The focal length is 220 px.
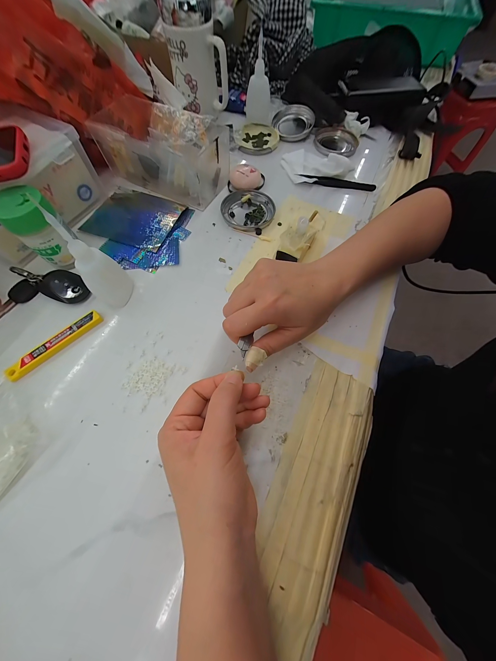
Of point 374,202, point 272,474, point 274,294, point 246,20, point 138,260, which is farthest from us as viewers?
point 246,20

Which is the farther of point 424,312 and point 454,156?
point 454,156

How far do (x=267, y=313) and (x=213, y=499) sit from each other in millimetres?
130

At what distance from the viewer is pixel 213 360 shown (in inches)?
9.60

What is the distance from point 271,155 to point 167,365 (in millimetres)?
402

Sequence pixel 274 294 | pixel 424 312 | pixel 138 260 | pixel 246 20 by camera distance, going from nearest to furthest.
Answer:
1. pixel 274 294
2. pixel 138 260
3. pixel 246 20
4. pixel 424 312

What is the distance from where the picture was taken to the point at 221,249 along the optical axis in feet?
1.010

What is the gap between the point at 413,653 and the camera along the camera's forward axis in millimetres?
366

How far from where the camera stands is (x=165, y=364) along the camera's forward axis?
0.788ft

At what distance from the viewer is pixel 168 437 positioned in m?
0.160

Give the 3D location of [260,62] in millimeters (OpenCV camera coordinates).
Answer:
(21, -434, 359)

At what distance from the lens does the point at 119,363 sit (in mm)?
240

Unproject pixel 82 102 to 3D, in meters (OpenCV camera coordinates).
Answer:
(-0.213, -0.293, 0.285)

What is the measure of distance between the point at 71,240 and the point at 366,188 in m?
0.414

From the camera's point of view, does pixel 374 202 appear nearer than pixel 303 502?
No

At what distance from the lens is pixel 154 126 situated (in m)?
0.334

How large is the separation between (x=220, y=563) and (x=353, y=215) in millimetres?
414

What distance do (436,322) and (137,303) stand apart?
125.1 cm

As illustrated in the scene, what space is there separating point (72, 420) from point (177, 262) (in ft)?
0.691

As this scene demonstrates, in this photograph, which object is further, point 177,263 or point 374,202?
point 374,202

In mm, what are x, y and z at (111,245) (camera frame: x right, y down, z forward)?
(-185, -115, 300)

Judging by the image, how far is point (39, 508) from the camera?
0.615 feet

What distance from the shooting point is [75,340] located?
0.803 ft
